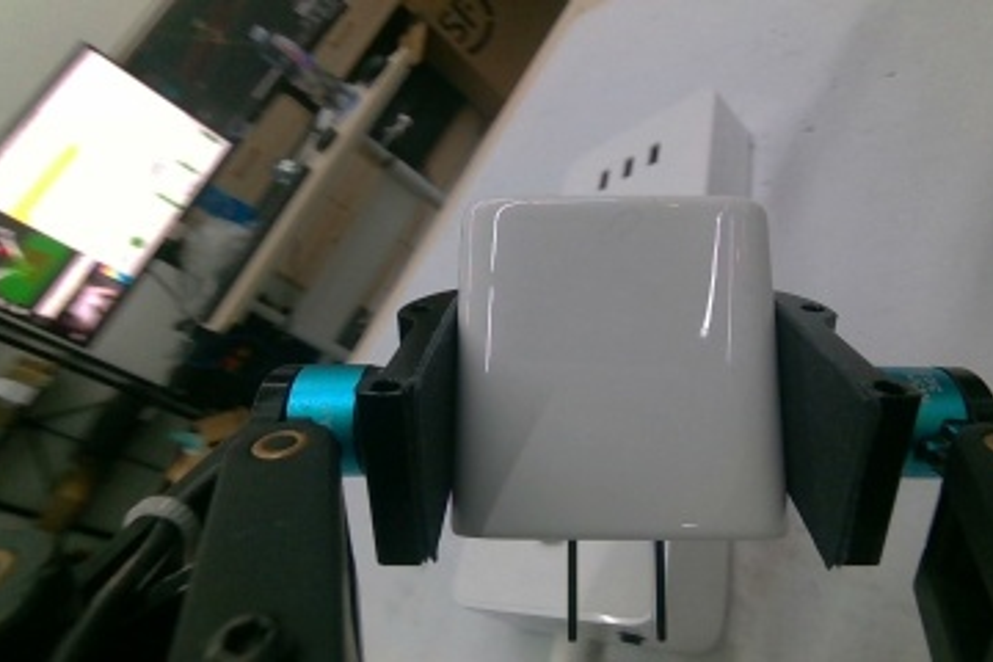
The estimated depth of the glossy white cube-shaped plastic charger from the camera is 0.075 metres.
The real width of the glossy white cube-shaped plastic charger is roughly 0.040 metres.
